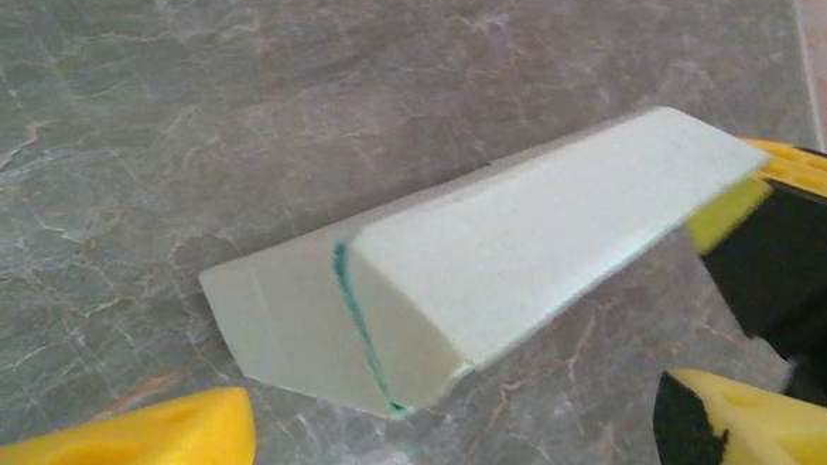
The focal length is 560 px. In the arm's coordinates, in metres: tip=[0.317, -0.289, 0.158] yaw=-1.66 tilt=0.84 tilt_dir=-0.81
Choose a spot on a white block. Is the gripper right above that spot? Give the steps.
White block: at (369, 313)
Where the gripper would land: (406, 386)
Gap right in the image ~ -0.005 m
Gap up in the image ~ 0.014 m
Image right, in the arm's axes = (cos(yaw), sin(yaw)) = (cos(-1.66), sin(-1.66)) = (-0.089, -0.996)
Image up, in the arm's axes = (-sin(yaw), cos(yaw)) = (0.996, -0.089)
Move = gap right * image right + gap up * image up = -0.005 * (-0.089, -0.996) + 0.014 * (0.996, -0.089) = (0.014, 0.004) m
Target = tip + move = (0.317, -0.289) + (0.014, 0.004) = (0.331, -0.285) m
Distance to move = sqrt(0.014**2 + 0.004**2) = 0.015 m
Lined up (within 0.02 m)? 0.015 < 0.02, so yes
